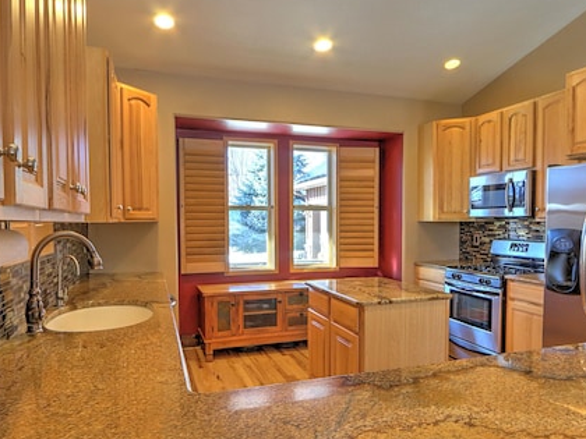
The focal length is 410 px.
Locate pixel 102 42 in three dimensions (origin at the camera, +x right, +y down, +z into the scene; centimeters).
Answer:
(-139, -130, 314)

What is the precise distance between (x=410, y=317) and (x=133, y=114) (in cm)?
232

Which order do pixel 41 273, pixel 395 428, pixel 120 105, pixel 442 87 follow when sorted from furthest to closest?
pixel 442 87, pixel 120 105, pixel 41 273, pixel 395 428

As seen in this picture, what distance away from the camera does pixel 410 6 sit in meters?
2.99

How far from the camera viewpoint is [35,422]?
0.79 metres

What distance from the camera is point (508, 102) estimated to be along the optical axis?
12.7 feet

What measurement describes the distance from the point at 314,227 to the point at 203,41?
7.72ft

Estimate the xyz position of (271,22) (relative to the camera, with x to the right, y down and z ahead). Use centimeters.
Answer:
(-15, -143, 305)

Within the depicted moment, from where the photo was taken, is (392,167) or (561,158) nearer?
(561,158)

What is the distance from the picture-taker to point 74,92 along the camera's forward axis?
1207mm

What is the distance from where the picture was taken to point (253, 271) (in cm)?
450

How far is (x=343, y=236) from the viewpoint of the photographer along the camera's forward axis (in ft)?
15.4

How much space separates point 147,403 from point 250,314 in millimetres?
3276

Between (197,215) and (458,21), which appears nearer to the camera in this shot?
(458,21)

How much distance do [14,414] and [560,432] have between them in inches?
40.3

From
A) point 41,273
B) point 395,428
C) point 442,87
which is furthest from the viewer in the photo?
point 442,87

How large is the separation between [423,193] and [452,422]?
148 inches

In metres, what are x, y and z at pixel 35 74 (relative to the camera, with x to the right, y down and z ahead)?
(-0.50, -0.28, 0.83)

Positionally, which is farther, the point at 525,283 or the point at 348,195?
the point at 348,195

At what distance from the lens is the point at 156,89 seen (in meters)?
3.53

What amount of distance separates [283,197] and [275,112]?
105 cm

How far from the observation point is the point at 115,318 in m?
2.07

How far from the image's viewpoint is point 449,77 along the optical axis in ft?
12.9
